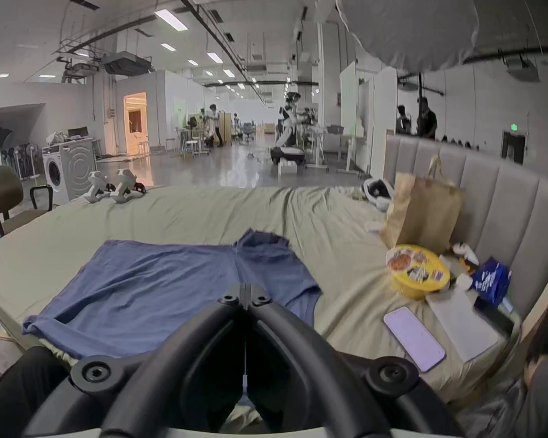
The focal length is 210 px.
[request] The point at [283, 154] closer than the point at [306, 287]? Yes or no?
[reply] no
[request] Tell which is farther away: the point at [140, 161] or the point at [348, 315].
[reply] the point at [140, 161]
[request] Tell me the distance between the camera and the point at [233, 225].
[reply] 0.77 m
[request] Any idea how far the point at [233, 225] is from the point at [306, 287]?
[reply] 0.39 m
[request] Depth of the point at [158, 122] from the viewer?
[reply] 5.99 m
